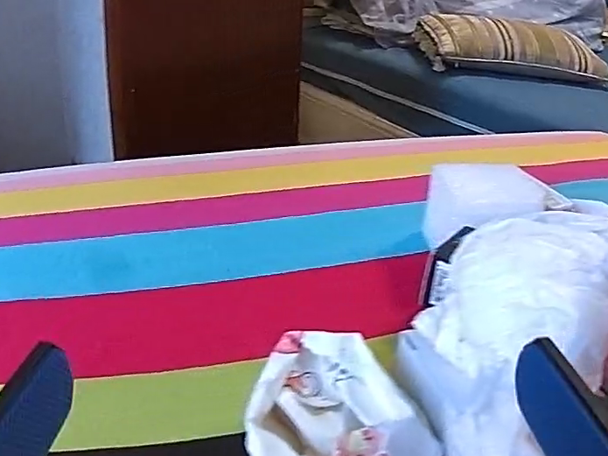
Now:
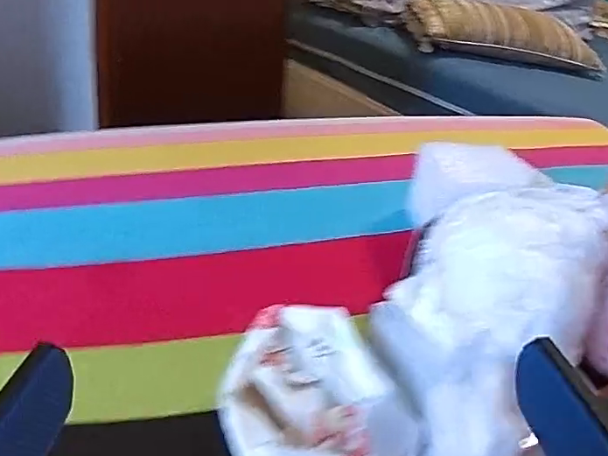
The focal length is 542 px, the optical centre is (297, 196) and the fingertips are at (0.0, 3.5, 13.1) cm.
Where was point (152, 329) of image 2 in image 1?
[170, 357]
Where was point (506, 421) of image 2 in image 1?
[527, 449]
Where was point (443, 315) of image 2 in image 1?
[464, 345]
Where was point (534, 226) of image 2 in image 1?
[551, 253]
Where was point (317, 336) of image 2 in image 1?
[336, 360]
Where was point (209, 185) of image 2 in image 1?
[225, 214]
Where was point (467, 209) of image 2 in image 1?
[484, 239]
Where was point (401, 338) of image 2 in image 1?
[423, 365]
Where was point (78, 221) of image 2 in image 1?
[95, 252]
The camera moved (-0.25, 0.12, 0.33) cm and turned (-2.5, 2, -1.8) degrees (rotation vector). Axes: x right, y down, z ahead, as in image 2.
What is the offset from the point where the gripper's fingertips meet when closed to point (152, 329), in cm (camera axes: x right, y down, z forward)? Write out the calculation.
Match in image 1: (170, 357)
Lens distortion: small
Without the rotation = (170, 357) rotated by (2.5, -2, 1.8) degrees = (147, 329)
Shift in x = 147 − 152 = -5 px, too small to triangulate
Depth ≈ 24.9 cm
Right of the camera ≈ -7.0 cm
Down from the camera ≈ 6.4 cm
From the fingertips = (right, down, depth) − fingertips = (-7.0, 6.4, 24.9) − (0.0, 3.5, 13.1) = (-7.0, 2.9, 11.8) cm
Between the fingers? no
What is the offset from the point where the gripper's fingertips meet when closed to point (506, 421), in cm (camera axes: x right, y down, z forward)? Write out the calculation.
Match in image 1: (527, 449)
Lens distortion: too large to triangulate
Depth ≈ 13.9 cm
Right of the camera ≈ 6.1 cm
Down from the camera ≈ 6.5 cm
From the fingertips = (right, down, depth) − fingertips = (6.1, 6.5, 13.9) − (0.0, 3.5, 13.1) = (6.1, 3.0, 0.8) cm
Between the fingers? no
